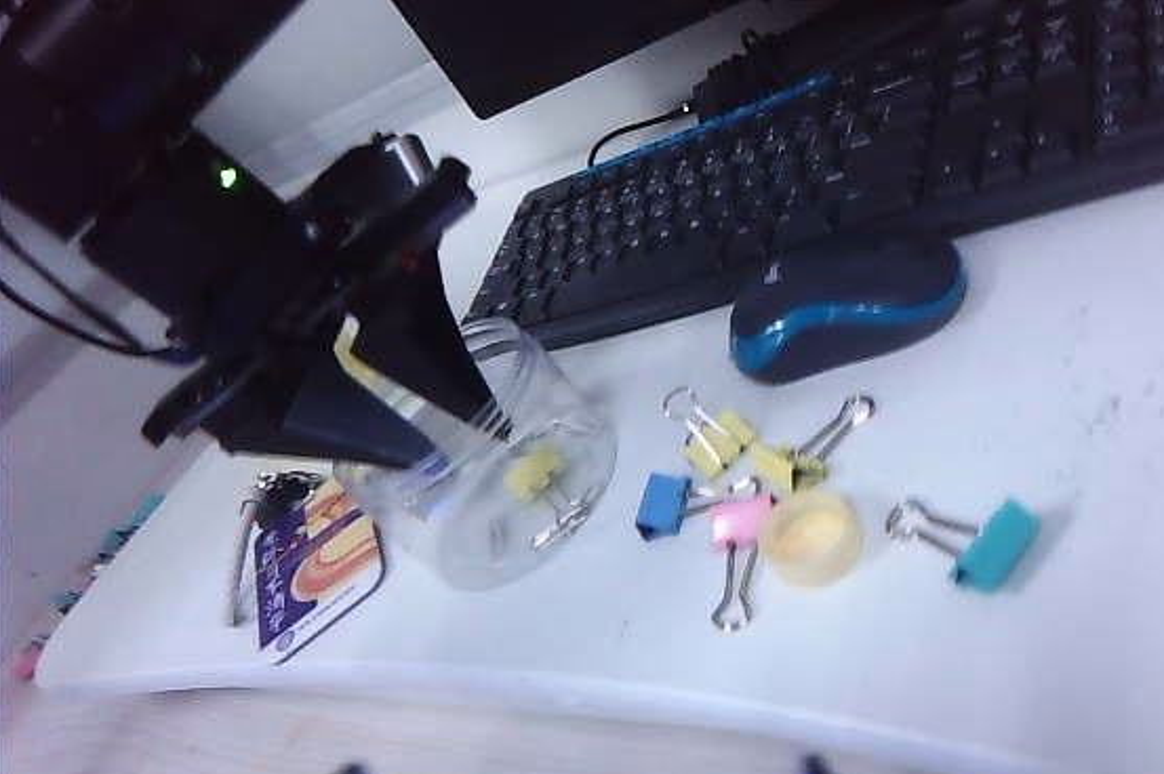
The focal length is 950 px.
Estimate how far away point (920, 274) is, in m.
0.358
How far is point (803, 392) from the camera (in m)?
0.380
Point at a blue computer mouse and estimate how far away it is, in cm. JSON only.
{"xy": [824, 308], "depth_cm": 36.1}
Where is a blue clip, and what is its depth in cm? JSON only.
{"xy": [1000, 539], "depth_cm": 26.8}
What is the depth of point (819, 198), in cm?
43.5
